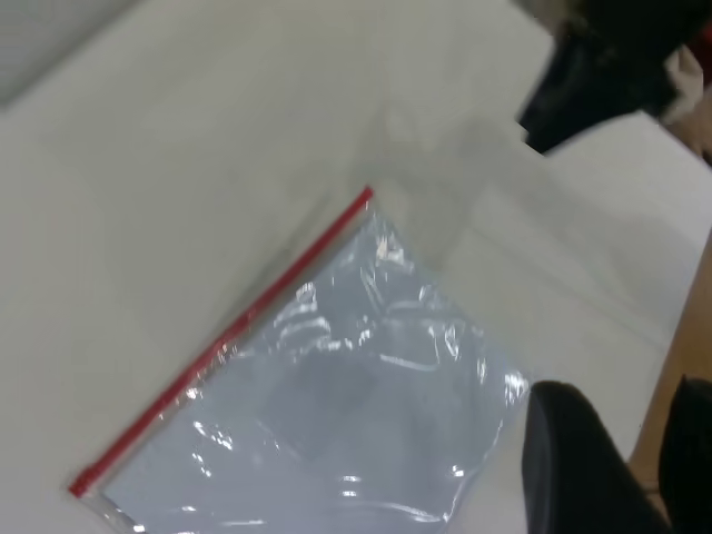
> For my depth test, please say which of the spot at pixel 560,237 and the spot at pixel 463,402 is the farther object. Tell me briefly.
The spot at pixel 560,237 is the more distant one.
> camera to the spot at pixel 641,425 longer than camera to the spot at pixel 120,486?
Yep
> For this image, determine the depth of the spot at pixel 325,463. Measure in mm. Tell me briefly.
Somewhere near 534 millimeters.
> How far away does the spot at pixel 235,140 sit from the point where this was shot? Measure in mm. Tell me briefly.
Somewhere near 589 millimeters.
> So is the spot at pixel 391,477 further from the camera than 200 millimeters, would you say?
Yep
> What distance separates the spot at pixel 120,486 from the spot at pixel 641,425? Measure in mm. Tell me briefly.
I get 461 millimeters.
